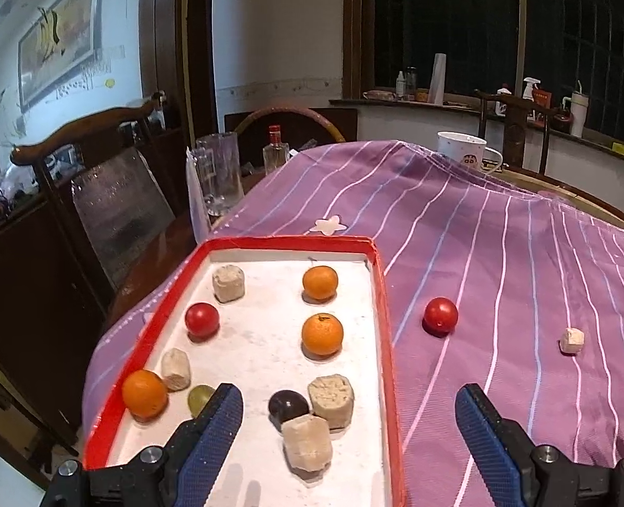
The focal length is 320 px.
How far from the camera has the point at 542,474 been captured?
0.048 meters

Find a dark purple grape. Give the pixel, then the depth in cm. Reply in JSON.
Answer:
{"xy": [287, 403], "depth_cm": 19.1}

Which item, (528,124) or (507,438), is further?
(528,124)

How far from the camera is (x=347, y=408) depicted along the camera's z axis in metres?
0.181

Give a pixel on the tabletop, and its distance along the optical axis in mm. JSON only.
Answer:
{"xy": [535, 272], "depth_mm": 333}

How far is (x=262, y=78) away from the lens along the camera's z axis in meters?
1.675

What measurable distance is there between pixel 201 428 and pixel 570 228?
618 millimetres

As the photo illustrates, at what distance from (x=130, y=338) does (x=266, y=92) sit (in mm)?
1734

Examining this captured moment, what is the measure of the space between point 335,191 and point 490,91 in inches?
57.80

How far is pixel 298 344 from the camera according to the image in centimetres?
26.5

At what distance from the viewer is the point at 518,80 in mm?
1273

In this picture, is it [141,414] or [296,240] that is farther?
[296,240]

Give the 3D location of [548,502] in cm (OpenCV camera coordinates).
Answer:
(5.0, 5.2, 3.9)

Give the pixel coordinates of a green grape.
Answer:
[200, 398]

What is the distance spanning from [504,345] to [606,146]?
6.172ft

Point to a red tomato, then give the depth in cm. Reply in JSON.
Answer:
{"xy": [439, 316], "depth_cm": 25.6}

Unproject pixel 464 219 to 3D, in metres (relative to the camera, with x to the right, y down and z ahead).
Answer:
(0.233, -0.058, 0.459)

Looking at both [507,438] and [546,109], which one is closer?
[507,438]

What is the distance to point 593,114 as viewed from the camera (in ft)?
3.848

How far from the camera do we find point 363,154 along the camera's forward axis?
1.901ft

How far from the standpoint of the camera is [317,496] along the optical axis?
0.497ft

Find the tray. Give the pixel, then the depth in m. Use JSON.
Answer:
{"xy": [387, 346], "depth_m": 0.226}
